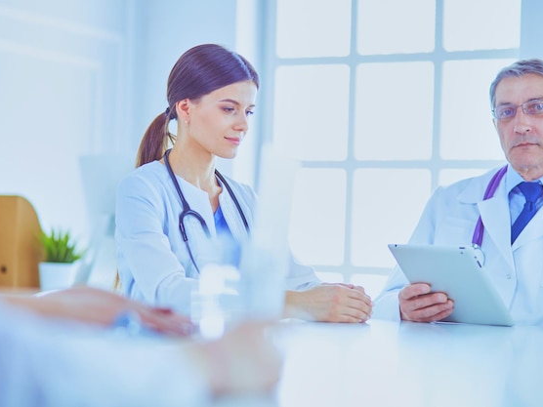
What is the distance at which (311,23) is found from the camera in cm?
441

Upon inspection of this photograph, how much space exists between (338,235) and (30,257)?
164 centimetres

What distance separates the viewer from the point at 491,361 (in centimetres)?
114

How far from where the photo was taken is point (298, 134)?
14.6 feet

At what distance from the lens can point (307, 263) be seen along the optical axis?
4391mm

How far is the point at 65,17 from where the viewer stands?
4.21 metres

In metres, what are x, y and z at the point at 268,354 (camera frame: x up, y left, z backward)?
(-0.08, 0.00, -0.39)

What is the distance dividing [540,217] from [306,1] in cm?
248

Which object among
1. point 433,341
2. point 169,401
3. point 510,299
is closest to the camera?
point 169,401

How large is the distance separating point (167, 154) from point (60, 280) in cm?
185

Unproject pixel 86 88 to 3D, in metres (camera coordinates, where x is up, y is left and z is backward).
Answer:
(0.65, 1.04, -4.37)

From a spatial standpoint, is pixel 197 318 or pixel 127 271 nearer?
pixel 197 318

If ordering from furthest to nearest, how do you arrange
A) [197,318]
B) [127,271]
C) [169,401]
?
[127,271]
[197,318]
[169,401]

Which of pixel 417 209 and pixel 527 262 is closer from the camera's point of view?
pixel 527 262

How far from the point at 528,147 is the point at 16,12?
8.73 feet

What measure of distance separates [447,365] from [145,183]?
3.57 feet

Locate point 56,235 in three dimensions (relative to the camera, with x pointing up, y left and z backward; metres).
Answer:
(-0.17, 1.11, -4.00)

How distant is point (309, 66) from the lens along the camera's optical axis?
14.5ft

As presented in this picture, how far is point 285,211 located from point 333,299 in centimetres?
138

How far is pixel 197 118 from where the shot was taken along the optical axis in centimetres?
210

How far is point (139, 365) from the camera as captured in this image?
328 millimetres

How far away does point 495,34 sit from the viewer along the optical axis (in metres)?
4.06

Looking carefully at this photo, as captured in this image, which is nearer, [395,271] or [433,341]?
[433,341]
